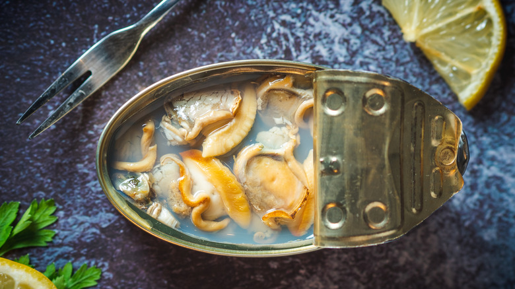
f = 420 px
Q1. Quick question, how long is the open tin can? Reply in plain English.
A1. around 10.2 centimeters

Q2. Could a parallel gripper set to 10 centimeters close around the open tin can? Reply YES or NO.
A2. YES

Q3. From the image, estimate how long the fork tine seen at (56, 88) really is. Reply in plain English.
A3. It measures roughly 3.0 centimeters.

